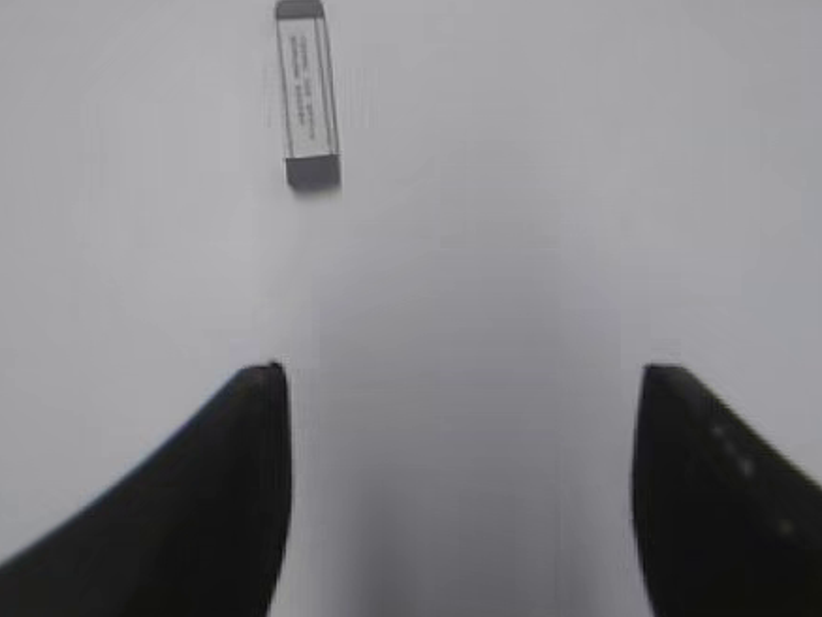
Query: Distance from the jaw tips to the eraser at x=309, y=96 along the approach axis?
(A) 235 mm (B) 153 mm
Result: B
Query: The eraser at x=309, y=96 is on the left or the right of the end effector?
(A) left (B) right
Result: A
